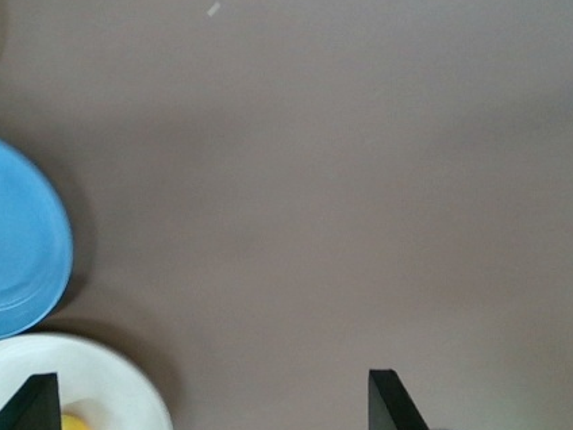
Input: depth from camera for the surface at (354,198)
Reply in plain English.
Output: Roughly 45.8 centimetres from the viewpoint.
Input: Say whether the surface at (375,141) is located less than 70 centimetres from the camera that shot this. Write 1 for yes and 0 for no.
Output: 1
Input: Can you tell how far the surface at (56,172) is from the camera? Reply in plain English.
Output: Roughly 43.9 centimetres from the viewpoint.
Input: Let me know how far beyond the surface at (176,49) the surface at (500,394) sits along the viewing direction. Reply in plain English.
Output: Something like 13.0 centimetres.
